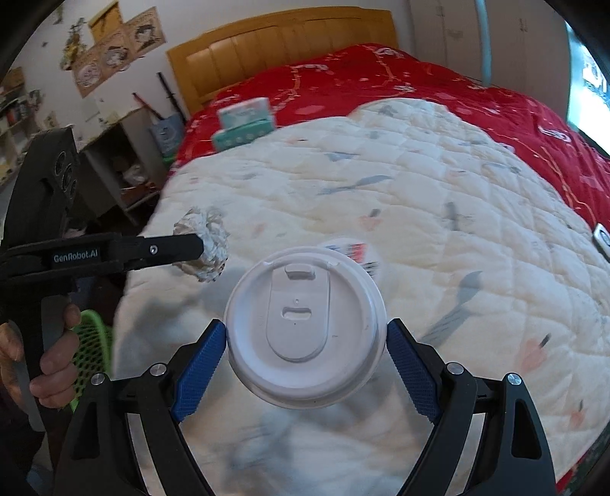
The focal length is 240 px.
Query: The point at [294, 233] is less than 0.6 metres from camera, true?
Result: Yep
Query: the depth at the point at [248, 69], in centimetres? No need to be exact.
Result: The z-distance from the camera to the point at [248, 69] is 119 centimetres.
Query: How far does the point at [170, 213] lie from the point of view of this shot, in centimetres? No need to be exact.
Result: Along the camera's viewing axis, the point at [170, 213] is 33 centimetres out.
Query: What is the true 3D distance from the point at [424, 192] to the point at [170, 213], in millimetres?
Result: A string stretched from the point at [424, 192] to the point at [170, 213] would measure 373 millimetres.
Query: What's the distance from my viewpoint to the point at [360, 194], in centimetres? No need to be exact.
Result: The distance between the lens and the point at [360, 194] is 28 centimetres.
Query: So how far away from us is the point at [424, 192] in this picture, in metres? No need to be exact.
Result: The point at [424, 192] appears at a camera distance of 0.26 metres.
